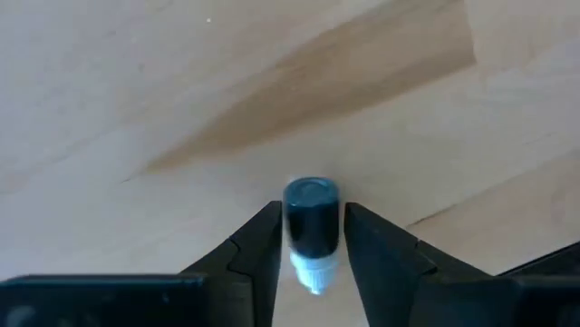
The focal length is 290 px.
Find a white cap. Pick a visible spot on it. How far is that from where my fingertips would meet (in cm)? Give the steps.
Where the fingertips would meet: at (319, 217), depth ≈ 11.0 cm
White cap: at (314, 269), depth ≈ 11.0 cm
Ahead = object depth − fingertip depth = 11.0 − 11.0 = 0.0 cm
Right of the fingertips ≈ -0.1 cm
Down from the fingertips ≈ 2.0 cm
Distance = √(ahead² + right² + down²) = √(0.0² + (-0.1)² + 2.0²) = 2.0 cm
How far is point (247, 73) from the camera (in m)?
0.092
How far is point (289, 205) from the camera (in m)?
0.103
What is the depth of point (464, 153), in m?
0.112
